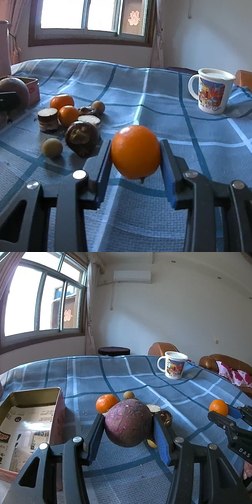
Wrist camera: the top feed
Edge to edge, how wide is the dark broken-open fruit near column 82, row 138 in cm?

Best guess: 4.2 cm.

Find the distance between the cartoon mug near column 213, row 91 and the camera. Report lengths in cm.

Around 33.4 cm.

So how far away from us is the small tan fruit near column 52, row 147 in this picture in cm?

I'd estimate 16.7 cm.

